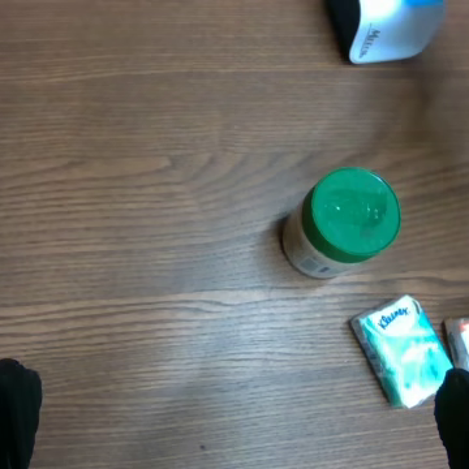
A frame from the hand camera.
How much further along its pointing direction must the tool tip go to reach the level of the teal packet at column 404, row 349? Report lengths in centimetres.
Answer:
That'd be 18.3 cm.
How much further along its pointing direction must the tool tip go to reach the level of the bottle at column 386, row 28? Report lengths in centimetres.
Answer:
That'd be 36.7 cm.
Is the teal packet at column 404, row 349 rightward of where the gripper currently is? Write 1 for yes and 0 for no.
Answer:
1
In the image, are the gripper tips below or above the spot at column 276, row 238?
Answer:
The gripper tips appear below the spot at column 276, row 238 in the image.
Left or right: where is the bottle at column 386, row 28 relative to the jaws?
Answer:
Right, I think.
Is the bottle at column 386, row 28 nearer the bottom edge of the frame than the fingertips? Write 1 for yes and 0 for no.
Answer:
0.
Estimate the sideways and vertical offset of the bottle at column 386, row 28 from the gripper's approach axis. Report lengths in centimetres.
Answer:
The gripper should go 14.0 cm right and 7.4 cm up.
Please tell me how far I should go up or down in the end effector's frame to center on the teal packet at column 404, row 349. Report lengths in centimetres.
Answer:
You'd move 15.0 cm down.
